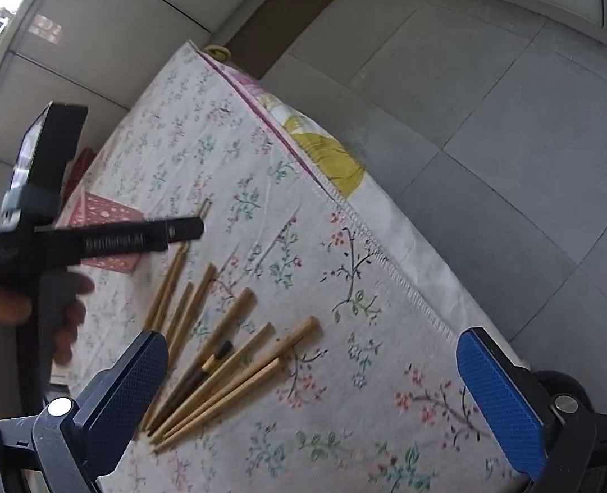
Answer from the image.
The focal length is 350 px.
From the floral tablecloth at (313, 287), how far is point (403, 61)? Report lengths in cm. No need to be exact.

About 60cm.

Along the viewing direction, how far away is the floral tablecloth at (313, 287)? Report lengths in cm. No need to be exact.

About 24cm.

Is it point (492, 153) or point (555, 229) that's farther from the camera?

Point (492, 153).

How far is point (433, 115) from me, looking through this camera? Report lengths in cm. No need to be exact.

About 56cm.

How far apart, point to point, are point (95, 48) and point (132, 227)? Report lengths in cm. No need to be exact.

About 111cm.

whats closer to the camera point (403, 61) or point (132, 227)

Point (132, 227).

